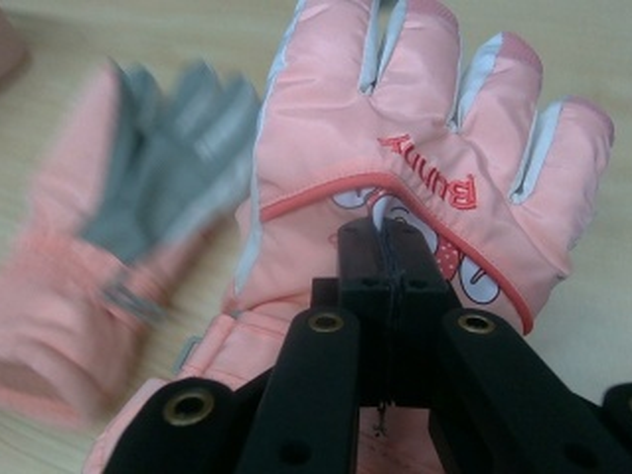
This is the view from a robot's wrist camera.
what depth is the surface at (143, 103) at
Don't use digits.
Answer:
twenty-five centimetres
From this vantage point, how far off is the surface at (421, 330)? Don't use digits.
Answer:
eight centimetres
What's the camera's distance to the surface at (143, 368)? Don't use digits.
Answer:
twenty centimetres
